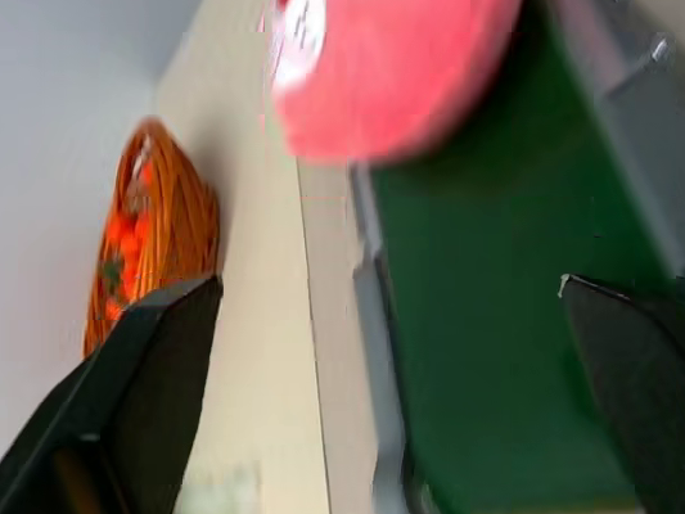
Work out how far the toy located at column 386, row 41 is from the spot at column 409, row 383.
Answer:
roughly 11 centimetres
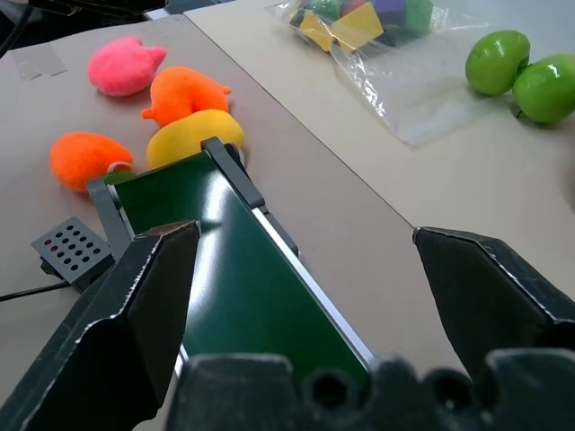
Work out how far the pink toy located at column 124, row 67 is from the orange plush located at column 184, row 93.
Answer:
roughly 10 centimetres
